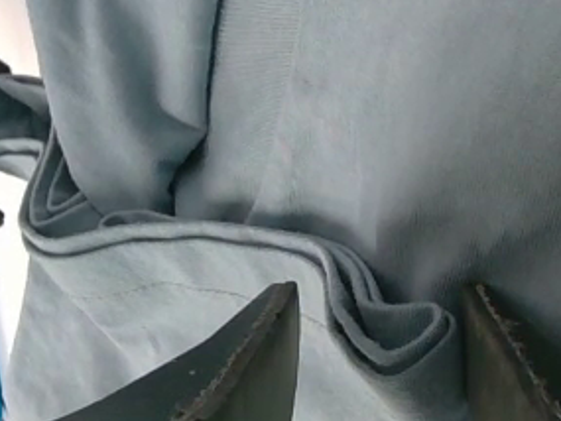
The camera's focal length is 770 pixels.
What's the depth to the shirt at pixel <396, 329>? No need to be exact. That's 6 in.
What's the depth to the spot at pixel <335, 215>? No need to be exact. That's 7 in.
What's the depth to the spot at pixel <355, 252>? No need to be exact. That's 6 in.
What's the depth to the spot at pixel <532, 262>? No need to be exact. That's 5 in.
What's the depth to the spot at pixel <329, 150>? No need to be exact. That's 6 in.
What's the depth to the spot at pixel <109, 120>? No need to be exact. That's 9 in.
